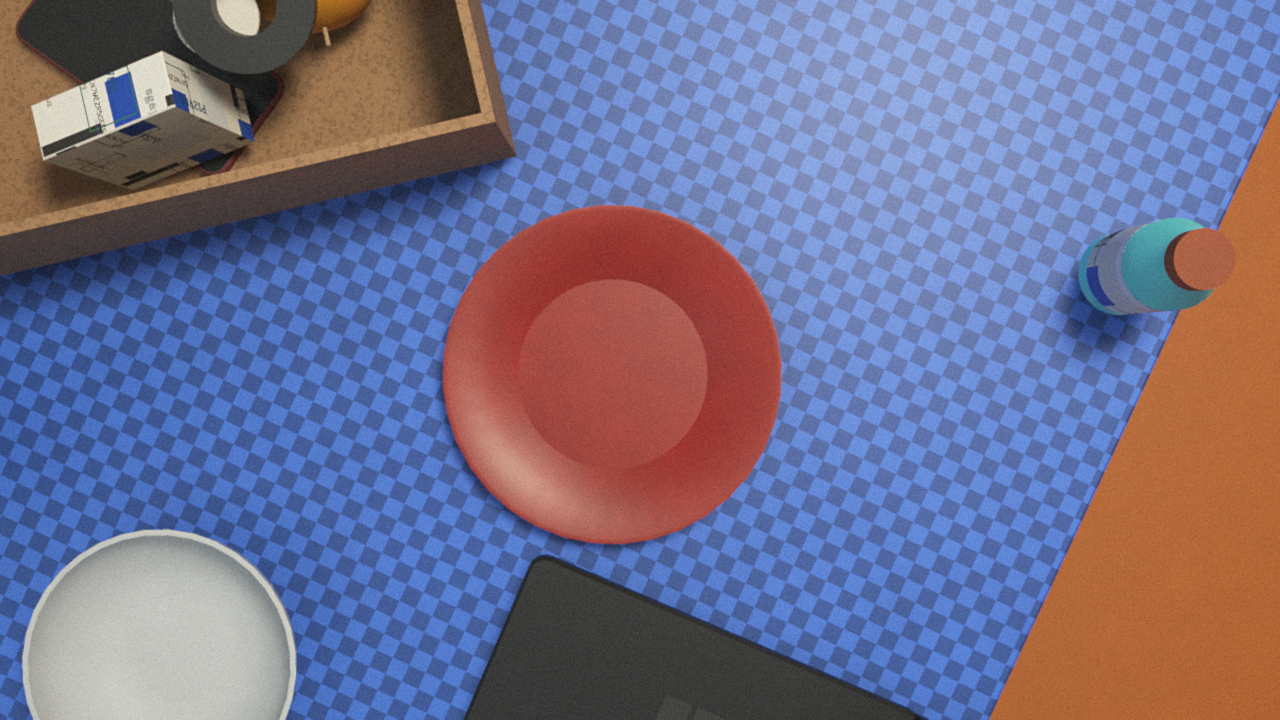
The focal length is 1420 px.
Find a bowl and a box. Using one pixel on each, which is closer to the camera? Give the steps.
Bowl: at (160, 635), depth: about 80.8 cm
Box: at (142, 122), depth: about 71.9 cm
Comparison: 71.9 < 80.8
Closer: box
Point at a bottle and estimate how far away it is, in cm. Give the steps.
Position in the image: (1155, 267)
Edge pixels: (1146, 224), (1167, 310)
Size in the image = sqrt((1167 - 1146)^2 + (310 - 224)^2) = 89 px
Actual size: about 4.5 cm
Distance from the camera = focal length * actual size / size in the image = 1420 * 4.5 / 89 = 71.8 cm
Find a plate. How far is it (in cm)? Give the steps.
Position in the image: (612, 374)
Edge pixels: (443, 374), (781, 374)
Size in the image = 781 - 443 = 338 px
Actual size: about 18.9 cm
Distance from the camera = focal length * actual size / size in the image = 1420 * 18.9 / 338 = 79.4 cm
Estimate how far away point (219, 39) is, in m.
0.713
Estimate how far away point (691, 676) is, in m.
0.800
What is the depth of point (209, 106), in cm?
74.6
